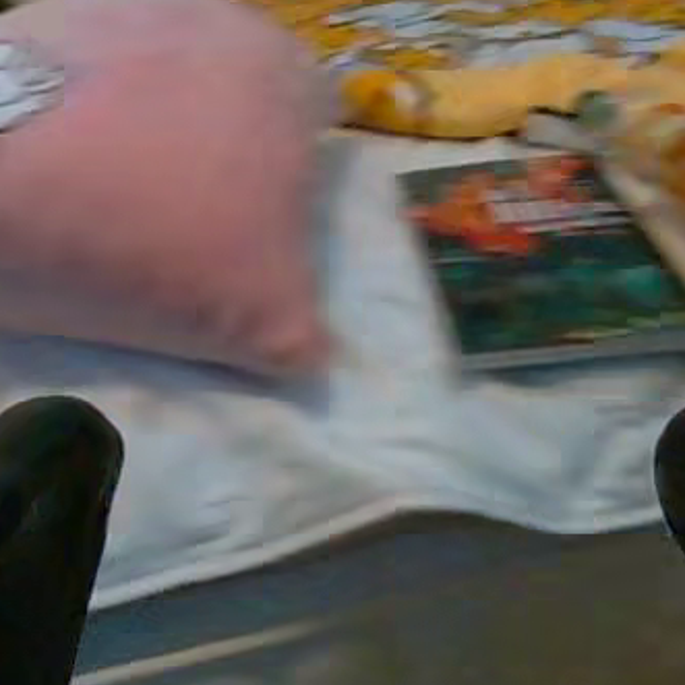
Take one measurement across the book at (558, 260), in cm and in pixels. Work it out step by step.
Real span: about 12.9 cm
Endpoints: (437, 287), (649, 240)
Span in pixels = sqrt((649 - 437)^2 + (287 - 240)^2) = 217 px
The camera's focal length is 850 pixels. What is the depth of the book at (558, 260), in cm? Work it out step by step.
Distance = focal length * real span / span in pixels = 850 * 12.9 / 217 = 50.5 cm
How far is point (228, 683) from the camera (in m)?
0.402
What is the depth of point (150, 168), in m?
0.378
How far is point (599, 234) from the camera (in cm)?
49.7
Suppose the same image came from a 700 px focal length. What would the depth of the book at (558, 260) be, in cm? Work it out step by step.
Distance = focal length * real span / span in pixels = 700 * 12.9 / 217 = 41.6 cm
